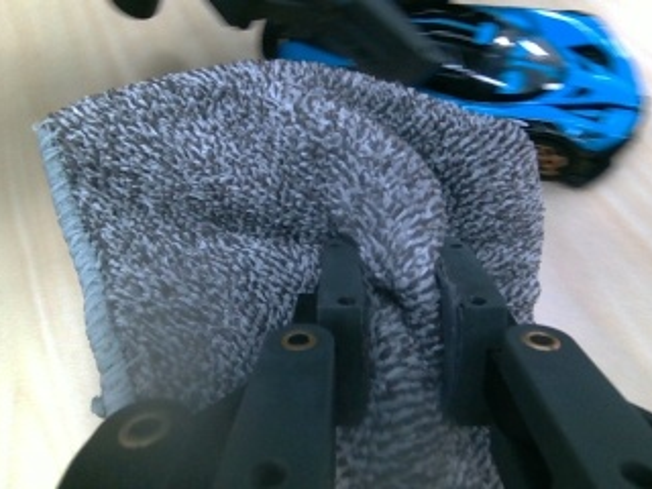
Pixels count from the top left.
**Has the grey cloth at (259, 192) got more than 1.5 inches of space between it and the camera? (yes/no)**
Yes

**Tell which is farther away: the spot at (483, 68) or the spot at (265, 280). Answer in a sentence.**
Of the spot at (483, 68) and the spot at (265, 280), the more distant from the viewpoint is the spot at (483, 68).

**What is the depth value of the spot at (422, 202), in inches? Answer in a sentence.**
The camera sees the spot at (422, 202) at a depth of 3.3 inches.

